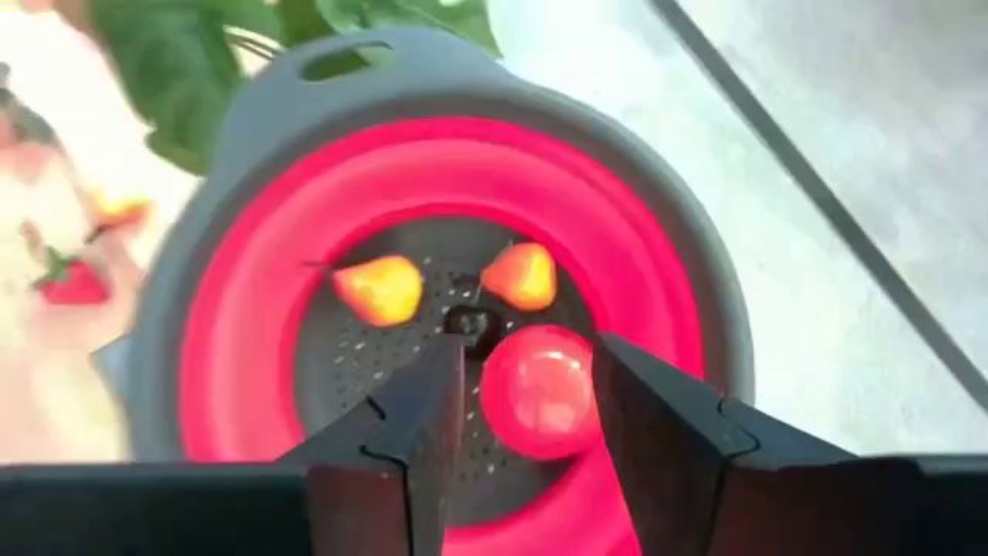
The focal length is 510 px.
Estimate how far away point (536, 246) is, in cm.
22.6
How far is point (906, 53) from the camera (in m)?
1.68
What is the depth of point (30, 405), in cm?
32.9
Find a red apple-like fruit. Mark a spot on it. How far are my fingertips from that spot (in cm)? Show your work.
Where the fingertips would meet: at (540, 361), depth ≈ 10.9 cm
Red apple-like fruit: at (539, 396), depth ≈ 19.6 cm
Ahead = object depth − fingertip depth = 19.6 − 10.9 = 8.7 cm
Right of the fingertips ≈ 0.8 cm
Down from the fingertips ≈ 2.8 cm
Total distance = √(ahead² + right² + down²) = √(8.7² + 0.8² + 2.8²) = 9.2 cm
